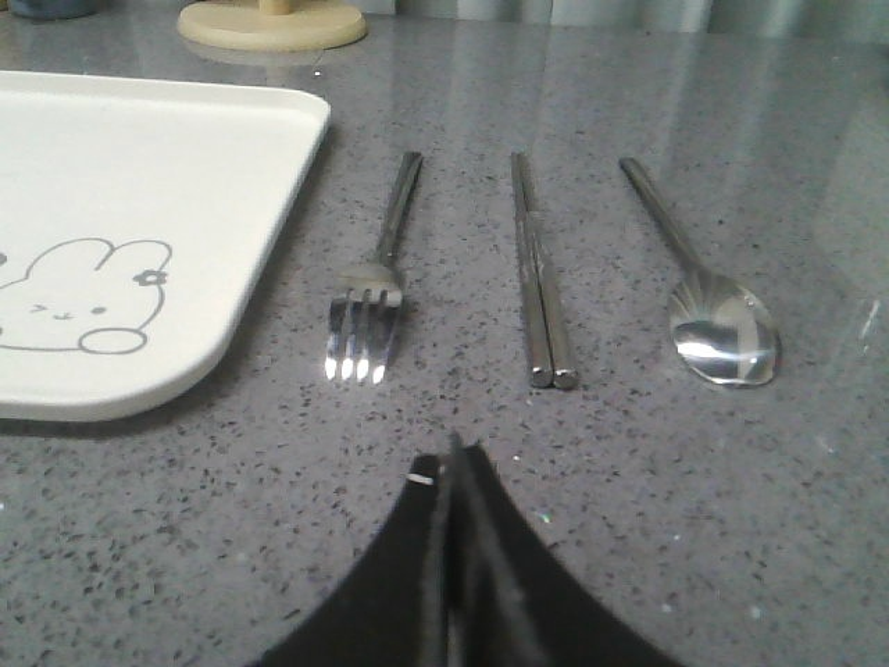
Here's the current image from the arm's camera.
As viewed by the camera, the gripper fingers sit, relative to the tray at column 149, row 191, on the right.
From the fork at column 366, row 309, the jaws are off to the right as seen in the photo.
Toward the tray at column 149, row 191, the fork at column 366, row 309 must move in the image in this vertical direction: up.
